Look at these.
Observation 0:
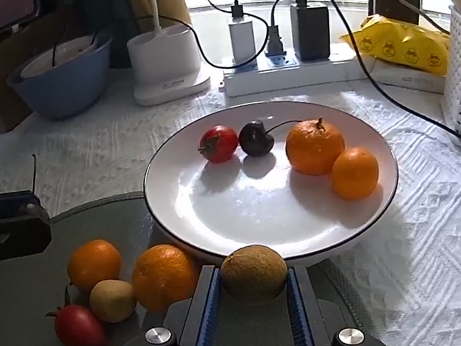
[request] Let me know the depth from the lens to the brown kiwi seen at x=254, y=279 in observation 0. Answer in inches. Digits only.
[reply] 4.4
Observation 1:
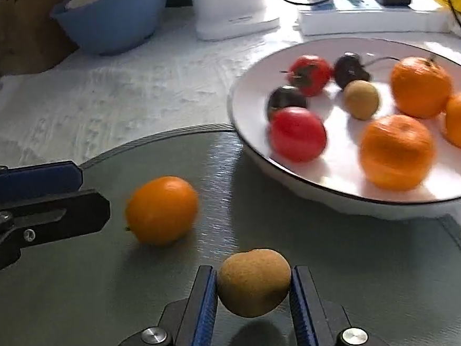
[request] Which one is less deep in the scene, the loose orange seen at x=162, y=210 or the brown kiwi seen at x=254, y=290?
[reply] brown kiwi
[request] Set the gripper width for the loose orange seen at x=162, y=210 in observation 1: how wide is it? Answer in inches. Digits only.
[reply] 1.5
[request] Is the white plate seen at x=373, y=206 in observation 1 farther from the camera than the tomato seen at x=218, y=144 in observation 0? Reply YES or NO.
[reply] NO.
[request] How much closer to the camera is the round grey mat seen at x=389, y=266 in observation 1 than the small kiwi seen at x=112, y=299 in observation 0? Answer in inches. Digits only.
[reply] 1.1
